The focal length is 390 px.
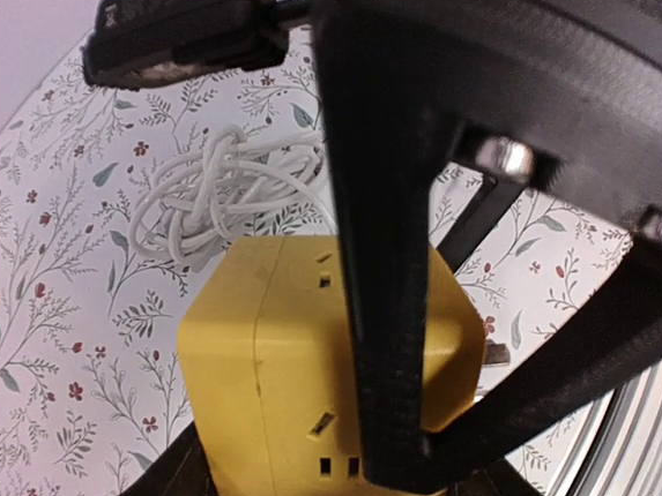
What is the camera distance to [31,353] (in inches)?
11.39

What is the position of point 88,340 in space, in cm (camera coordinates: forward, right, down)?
(29.3, -21.1, 8.3)

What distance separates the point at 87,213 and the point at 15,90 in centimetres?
23.6

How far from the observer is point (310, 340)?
67 millimetres

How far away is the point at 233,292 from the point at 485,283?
26.5cm

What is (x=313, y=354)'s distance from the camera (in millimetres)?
67

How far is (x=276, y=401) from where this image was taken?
70 millimetres

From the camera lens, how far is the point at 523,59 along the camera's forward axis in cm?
2.6

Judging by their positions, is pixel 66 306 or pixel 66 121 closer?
pixel 66 306

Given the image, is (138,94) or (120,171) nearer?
(120,171)

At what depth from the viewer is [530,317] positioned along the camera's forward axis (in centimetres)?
29.2

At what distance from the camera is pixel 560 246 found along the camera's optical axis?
12.16 inches

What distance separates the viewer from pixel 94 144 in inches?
13.88

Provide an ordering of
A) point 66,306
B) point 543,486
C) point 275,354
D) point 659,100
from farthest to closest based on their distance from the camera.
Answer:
point 66,306
point 543,486
point 275,354
point 659,100

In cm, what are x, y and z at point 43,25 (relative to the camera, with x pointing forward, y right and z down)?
(34.4, -35.9, -27.3)

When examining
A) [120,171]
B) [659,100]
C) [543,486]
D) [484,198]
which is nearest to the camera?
[659,100]

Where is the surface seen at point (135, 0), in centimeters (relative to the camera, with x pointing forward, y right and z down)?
(6.6, -4.2, -5.3)

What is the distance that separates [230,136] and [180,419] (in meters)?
0.219

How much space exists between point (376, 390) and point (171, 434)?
0.932 ft

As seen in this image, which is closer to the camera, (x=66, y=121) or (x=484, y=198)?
(x=484, y=198)

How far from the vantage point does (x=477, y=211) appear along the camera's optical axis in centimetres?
13.7

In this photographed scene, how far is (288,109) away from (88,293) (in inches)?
9.94

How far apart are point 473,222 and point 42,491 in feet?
1.359
